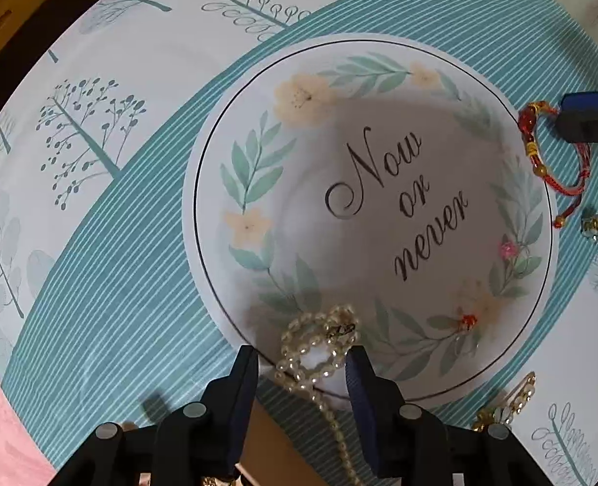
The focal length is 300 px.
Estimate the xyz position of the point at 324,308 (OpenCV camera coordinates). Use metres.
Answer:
(0.011, 0.029, 0.130)

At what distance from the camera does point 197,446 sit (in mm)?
59

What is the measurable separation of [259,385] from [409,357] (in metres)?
0.073

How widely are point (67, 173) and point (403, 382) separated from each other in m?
0.228

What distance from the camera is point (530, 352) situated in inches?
4.81

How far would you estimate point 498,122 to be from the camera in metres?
0.134

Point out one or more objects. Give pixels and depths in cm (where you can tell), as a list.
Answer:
- gold clip (507, 403): 12.0 cm
- small earring (592, 225)
- pearl necklace (319, 348)

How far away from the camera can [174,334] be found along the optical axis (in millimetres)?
133

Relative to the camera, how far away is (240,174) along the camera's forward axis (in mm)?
137

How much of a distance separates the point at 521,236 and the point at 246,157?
148 mm

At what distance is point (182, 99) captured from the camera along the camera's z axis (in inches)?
5.63

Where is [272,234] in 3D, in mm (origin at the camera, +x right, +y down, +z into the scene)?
(-12, -4, 134)

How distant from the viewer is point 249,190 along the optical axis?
137mm

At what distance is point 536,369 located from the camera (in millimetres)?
121

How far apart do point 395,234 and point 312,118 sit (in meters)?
0.068
